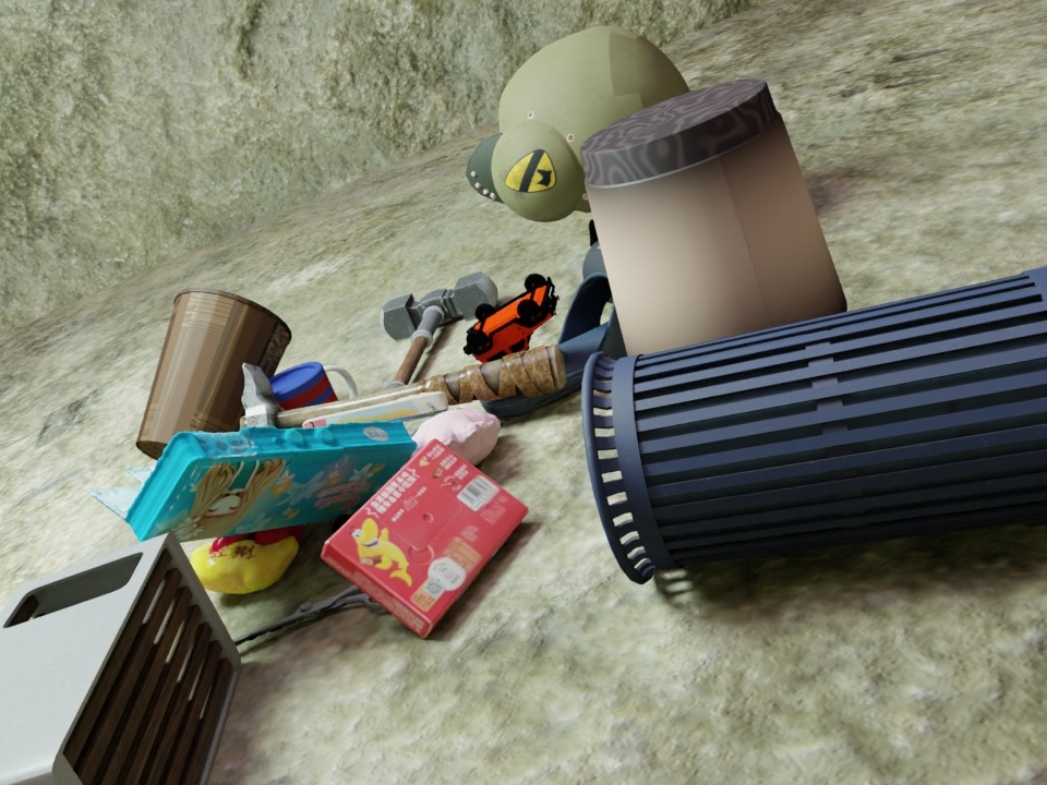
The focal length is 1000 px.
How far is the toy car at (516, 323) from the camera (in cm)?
90.3
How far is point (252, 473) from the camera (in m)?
0.732
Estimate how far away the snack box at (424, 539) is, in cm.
69.1
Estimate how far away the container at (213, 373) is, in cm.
106.0
